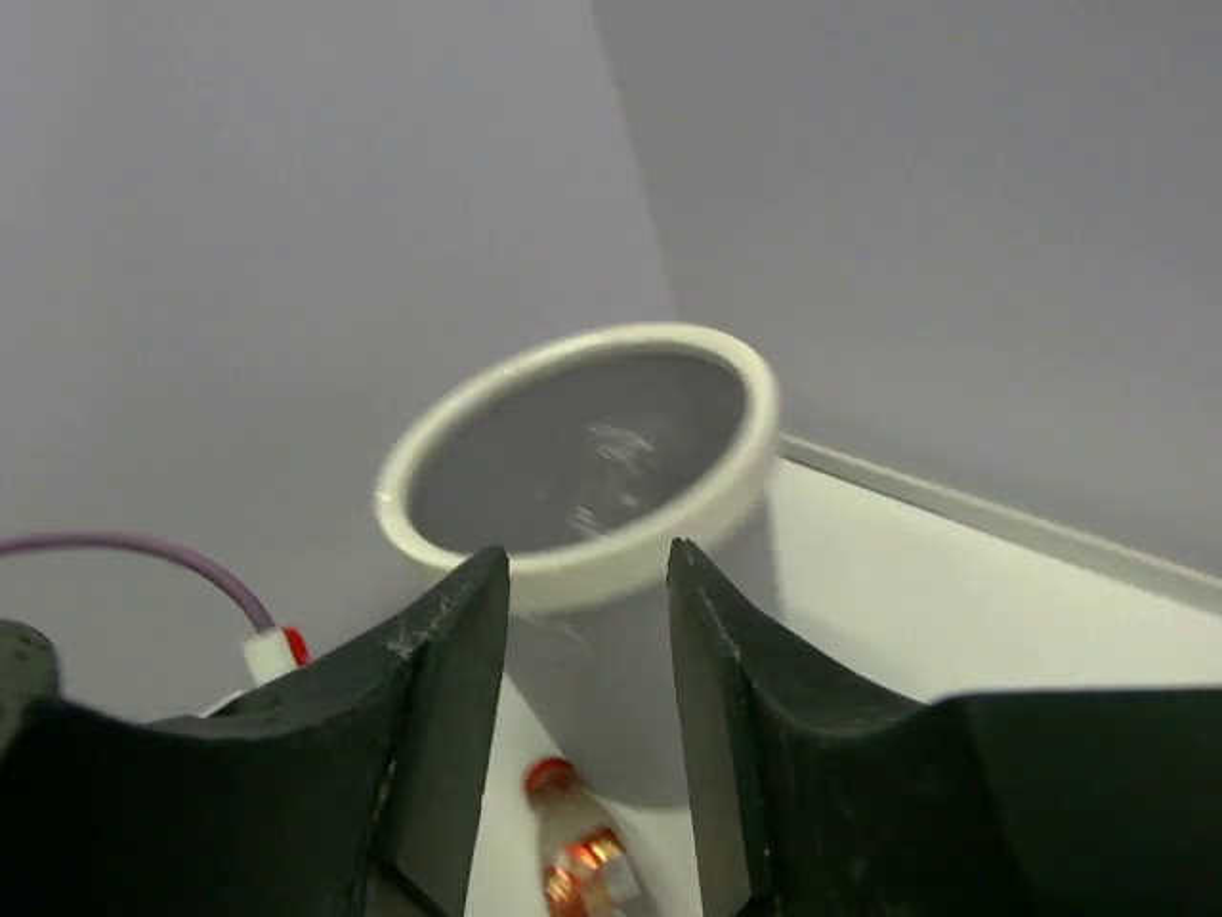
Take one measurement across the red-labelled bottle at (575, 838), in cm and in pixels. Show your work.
Actual span ≈ 5.2 cm
Edges: (539, 845), (616, 831)
Apparent span = √((616 − 539)² + (845 − 831)²) = 78 px
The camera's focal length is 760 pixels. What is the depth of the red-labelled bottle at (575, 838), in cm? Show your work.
Distance from the camera = focal length × actual span ÷ apparent span = 760 × 5.2 ÷ 78 = 50.7 cm
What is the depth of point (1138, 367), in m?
0.534
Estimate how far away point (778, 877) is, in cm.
6.3
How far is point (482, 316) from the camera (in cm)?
75.1
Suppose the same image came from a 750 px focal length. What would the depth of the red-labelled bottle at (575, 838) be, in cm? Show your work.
Distance from the camera = focal length × actual span ÷ apparent span = 750 × 5.2 ÷ 78 = 50.0 cm
